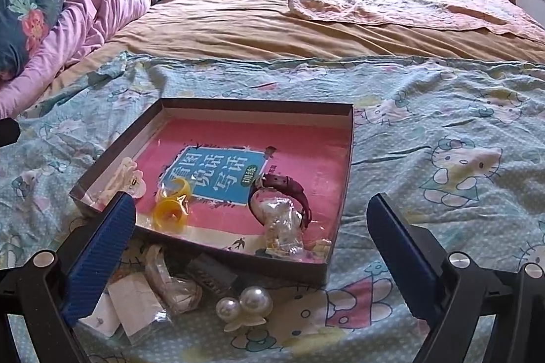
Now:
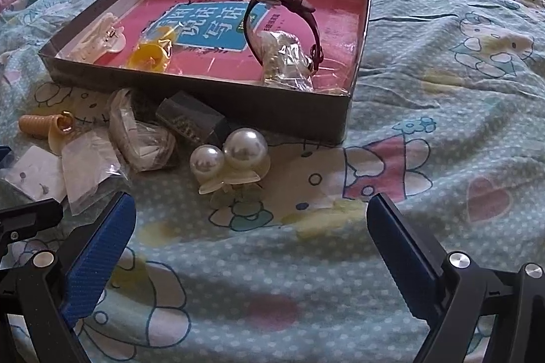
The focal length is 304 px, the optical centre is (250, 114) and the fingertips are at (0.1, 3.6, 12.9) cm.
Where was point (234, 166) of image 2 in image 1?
[247, 313]
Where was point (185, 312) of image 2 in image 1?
out of view
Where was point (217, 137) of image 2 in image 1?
[234, 290]
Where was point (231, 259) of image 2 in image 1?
out of view
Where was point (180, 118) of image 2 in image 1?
[205, 276]
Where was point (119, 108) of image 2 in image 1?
[155, 264]
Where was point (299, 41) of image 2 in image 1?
[292, 203]
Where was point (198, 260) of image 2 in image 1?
out of view
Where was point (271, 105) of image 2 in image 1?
[272, 266]
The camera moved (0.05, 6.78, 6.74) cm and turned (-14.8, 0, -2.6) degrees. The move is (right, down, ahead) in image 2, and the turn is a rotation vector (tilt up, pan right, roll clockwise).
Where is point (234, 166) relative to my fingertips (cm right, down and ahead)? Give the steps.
Match in image 1: (247, 313)
Lens distortion: too large to triangulate
Depth by eye ≈ 15.7 cm
Right of the camera = (x - centre x) * depth / focal length = (234 - 250) * 15.7 / 304 = -0.8 cm
Down from the camera = (y - centre y) * depth / focal length = (166 - 114) * 15.7 / 304 = 2.7 cm
Offset = (right, down, depth) - fingertips = (-0.8, 2.7, 15.7) - (0.1, 3.6, 12.9) = (-0.9, -0.9, 2.8) cm
Would closing now pinch that exact spot? no
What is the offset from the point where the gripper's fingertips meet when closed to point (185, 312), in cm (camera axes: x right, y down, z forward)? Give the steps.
Match in image 1: out of view, so can't triangulate
Depth by eye ≈ 11.9 cm
Right of the camera ≈ -3.1 cm
Down from the camera ≈ 9.4 cm
Offset = (right, down, depth) - fingertips = (-3.1, 9.4, 11.9) - (0.1, 3.6, 12.9) = (-3.2, 5.8, -1.0) cm
Would closing now pinch that exact spot? no
